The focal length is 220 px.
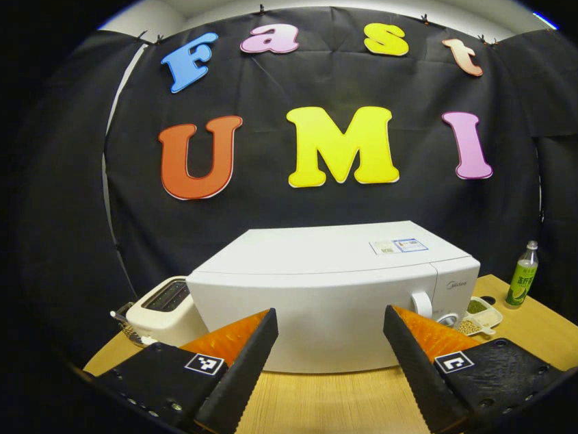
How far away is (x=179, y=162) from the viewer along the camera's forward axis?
0.623 meters

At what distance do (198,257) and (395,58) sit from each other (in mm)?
1042

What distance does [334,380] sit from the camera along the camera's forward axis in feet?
0.877

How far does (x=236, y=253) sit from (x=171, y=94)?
71.5 cm

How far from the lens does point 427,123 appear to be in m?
0.558

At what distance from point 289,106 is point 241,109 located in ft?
0.504

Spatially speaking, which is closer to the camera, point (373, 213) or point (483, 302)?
point (483, 302)

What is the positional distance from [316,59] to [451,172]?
0.648 metres

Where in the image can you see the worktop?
(336, 406)

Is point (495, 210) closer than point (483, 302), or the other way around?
point (483, 302)

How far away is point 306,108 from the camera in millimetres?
605

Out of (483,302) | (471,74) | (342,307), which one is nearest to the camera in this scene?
(342,307)

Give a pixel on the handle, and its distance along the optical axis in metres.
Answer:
(422, 304), 0.196 metres

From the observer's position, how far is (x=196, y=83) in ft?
1.946

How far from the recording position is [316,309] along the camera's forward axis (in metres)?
0.233

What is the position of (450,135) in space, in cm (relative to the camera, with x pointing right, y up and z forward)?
(52.5, 32.4, 53.8)

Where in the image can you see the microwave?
(336, 296)

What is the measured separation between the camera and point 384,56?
0.532 m

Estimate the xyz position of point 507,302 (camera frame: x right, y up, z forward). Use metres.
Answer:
(0.514, -0.247, 0.286)

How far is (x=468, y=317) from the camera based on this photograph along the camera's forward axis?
314 millimetres
